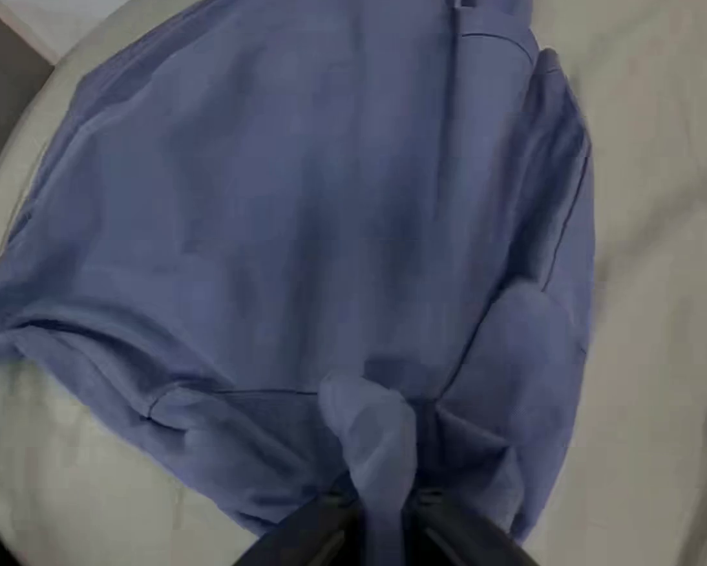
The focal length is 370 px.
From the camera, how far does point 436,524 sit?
7.1 cm

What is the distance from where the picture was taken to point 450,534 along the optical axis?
0.217 ft

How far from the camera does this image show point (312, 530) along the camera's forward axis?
0.240 feet

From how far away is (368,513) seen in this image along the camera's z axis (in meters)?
0.083

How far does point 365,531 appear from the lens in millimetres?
81

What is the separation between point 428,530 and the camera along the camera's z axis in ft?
0.229

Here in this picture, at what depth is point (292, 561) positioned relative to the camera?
0.201 ft
